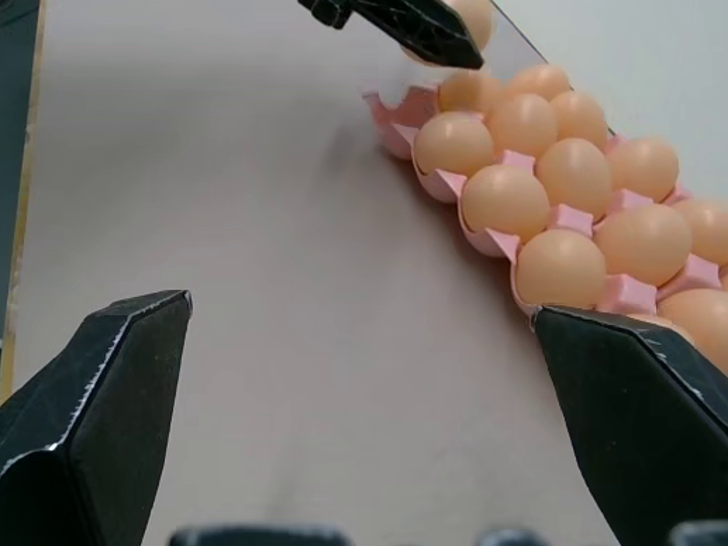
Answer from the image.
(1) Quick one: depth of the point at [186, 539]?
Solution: 47 mm
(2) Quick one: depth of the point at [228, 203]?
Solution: 286 mm
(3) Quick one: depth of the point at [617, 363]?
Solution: 80 mm
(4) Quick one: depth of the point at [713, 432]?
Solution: 63 mm
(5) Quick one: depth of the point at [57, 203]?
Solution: 265 mm
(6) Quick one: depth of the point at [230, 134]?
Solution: 325 mm
